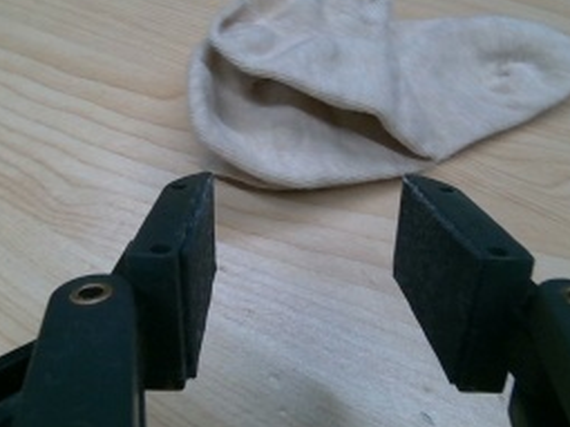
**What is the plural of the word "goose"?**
Geese

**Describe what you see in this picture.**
A light beige sock lies on a pale wood-grain surface in front of the two open black jaws of a gripper.

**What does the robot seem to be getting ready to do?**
Pick up a sock

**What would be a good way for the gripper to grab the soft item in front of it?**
Pinch a fold of the fabric

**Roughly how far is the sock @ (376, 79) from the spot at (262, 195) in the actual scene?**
Approximately 0.058 meters.

